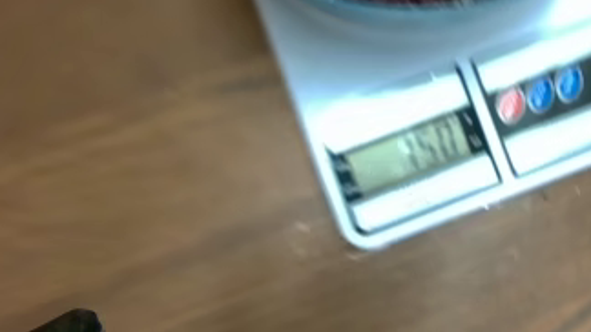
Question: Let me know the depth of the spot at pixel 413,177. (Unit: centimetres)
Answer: around 25.6 centimetres

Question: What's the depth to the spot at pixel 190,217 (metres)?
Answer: around 0.284 metres

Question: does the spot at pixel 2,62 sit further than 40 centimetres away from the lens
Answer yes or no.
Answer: no

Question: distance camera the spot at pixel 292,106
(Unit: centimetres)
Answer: around 28.4 centimetres

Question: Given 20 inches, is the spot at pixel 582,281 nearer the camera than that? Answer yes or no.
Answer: yes

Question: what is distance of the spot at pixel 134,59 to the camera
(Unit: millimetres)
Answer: around 297 millimetres

